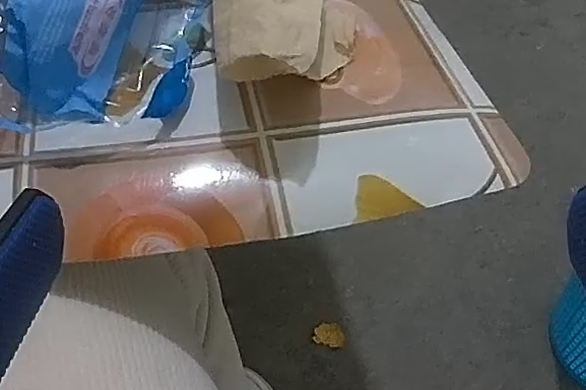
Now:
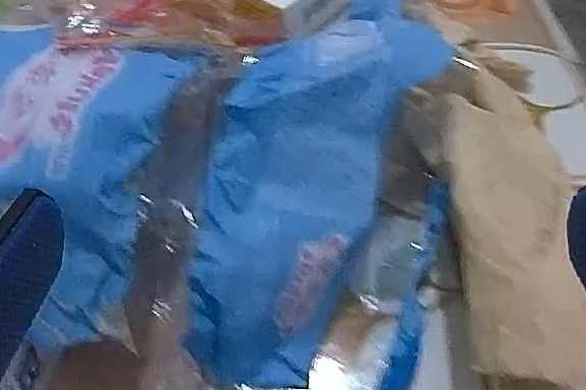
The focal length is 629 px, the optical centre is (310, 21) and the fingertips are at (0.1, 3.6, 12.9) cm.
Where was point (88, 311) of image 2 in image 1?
out of view
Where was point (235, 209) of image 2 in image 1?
out of view
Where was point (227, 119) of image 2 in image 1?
out of view
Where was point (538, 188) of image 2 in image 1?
out of view
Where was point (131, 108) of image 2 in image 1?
out of view
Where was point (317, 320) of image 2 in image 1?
[107, 62]
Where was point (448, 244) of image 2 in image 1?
[210, 2]
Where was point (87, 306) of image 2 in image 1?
out of view
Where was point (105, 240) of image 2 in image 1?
out of view
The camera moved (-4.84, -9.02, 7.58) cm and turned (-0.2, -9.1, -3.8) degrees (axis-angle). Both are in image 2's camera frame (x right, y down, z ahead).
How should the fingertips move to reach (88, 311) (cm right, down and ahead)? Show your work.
In image 1: out of view, so can't triangulate
Depth ≈ 16.9 cm
Right of the camera ≈ -6.8 cm
Down from the camera ≈ 8.9 cm
From the fingertips = (right, down, depth) − fingertips = (-6.8, 8.9, 16.9) − (0.1, 3.6, 12.9) = (-6.9, 5.3, 4.0) cm
Between the fingers? no
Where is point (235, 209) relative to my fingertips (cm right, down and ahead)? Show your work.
In image 1: out of view, so can't triangulate
Depth ≈ 19.4 cm
Right of the camera ≈ -2.4 cm
Down from the camera ≈ 6.0 cm
From the fingertips = (right, down, depth) − fingertips = (-2.4, 6.0, 19.4) − (0.1, 3.6, 12.9) = (-2.5, 2.4, 6.5) cm
Between the fingers? no
